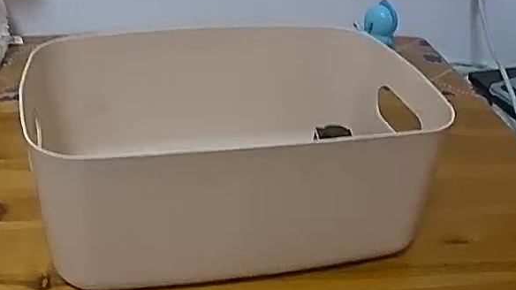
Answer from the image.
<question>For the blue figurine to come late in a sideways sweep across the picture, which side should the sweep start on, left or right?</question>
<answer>Left</answer>
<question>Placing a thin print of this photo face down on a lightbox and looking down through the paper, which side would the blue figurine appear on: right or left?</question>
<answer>Left</answer>
